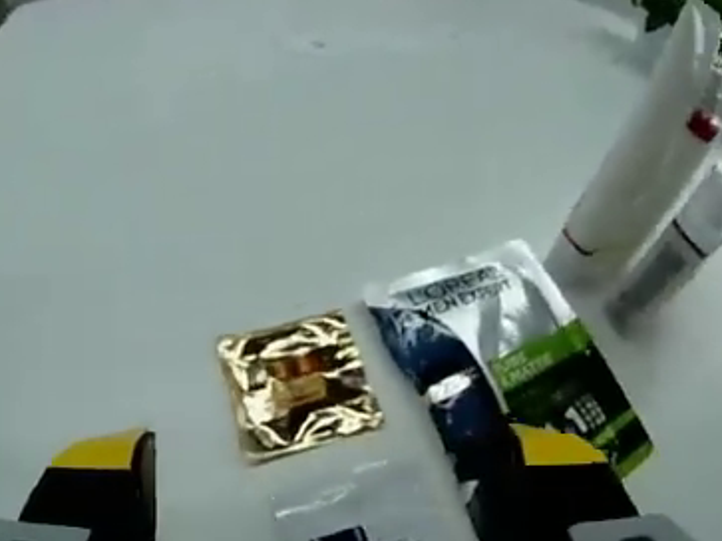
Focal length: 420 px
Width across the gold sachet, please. Approximately 2.4 inches
